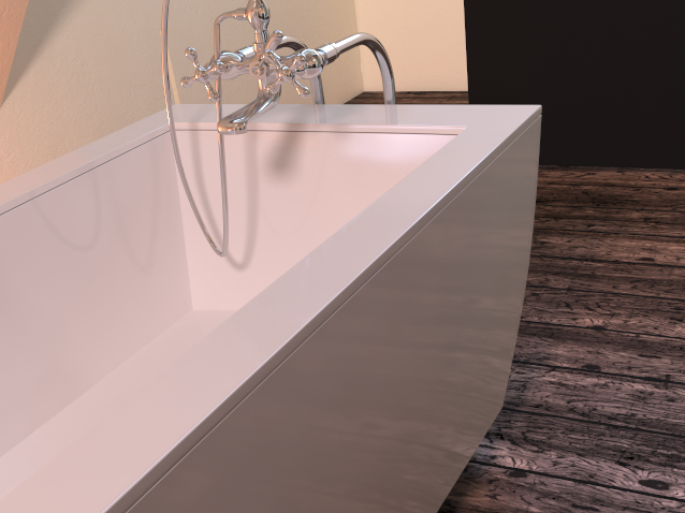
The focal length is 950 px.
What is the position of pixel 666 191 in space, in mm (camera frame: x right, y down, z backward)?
(1052, -207, -3179)

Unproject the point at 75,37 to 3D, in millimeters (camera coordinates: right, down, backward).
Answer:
(-852, -697, -3080)

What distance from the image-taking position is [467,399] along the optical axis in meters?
1.61

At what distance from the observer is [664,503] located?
5.60 ft

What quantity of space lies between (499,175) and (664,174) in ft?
6.43

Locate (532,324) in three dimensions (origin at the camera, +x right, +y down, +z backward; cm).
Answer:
(47, 17, -240)

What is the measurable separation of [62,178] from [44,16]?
1481 mm

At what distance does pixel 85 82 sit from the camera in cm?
313

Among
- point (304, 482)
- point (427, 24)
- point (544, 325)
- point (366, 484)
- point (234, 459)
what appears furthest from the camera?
point (427, 24)

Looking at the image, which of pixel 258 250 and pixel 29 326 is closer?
pixel 29 326

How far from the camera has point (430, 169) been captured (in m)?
1.47

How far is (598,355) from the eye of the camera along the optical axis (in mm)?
2221

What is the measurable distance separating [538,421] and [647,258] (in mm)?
903

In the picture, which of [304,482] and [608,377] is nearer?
[304,482]

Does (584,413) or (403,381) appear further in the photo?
(584,413)

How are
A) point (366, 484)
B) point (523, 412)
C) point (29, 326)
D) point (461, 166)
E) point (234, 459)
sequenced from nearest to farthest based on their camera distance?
point (234, 459)
point (366, 484)
point (461, 166)
point (29, 326)
point (523, 412)

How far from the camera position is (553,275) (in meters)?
2.66

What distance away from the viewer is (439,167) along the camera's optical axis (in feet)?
4.82

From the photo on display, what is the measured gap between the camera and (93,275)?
1.75m

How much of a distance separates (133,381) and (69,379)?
115 mm

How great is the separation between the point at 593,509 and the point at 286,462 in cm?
90

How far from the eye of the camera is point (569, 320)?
2400 mm

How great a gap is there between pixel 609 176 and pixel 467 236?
2064 mm
